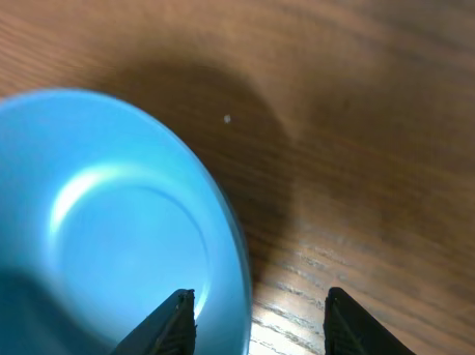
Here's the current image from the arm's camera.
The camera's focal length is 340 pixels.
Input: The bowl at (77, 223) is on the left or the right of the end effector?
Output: left
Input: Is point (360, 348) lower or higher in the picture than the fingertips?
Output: lower
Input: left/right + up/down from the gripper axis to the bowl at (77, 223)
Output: left 0.103 metres, down 0.035 metres
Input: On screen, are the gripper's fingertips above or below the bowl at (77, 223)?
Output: below
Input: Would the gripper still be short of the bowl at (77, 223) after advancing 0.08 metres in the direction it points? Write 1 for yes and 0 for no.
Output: 1
